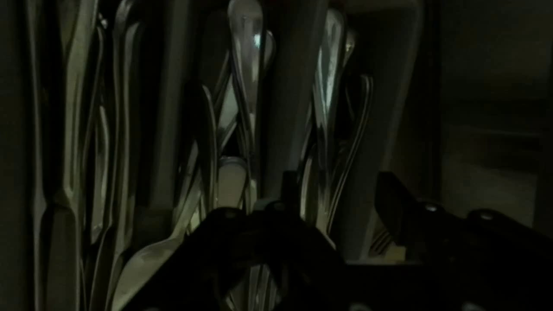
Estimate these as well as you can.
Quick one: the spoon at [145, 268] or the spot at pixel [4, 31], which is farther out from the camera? spoon at [145, 268]
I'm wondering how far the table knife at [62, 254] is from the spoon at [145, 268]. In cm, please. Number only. 4.1
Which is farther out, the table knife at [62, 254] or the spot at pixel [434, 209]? table knife at [62, 254]
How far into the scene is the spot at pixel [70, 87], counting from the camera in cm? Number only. 13.8
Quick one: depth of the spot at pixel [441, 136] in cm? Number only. 17.9
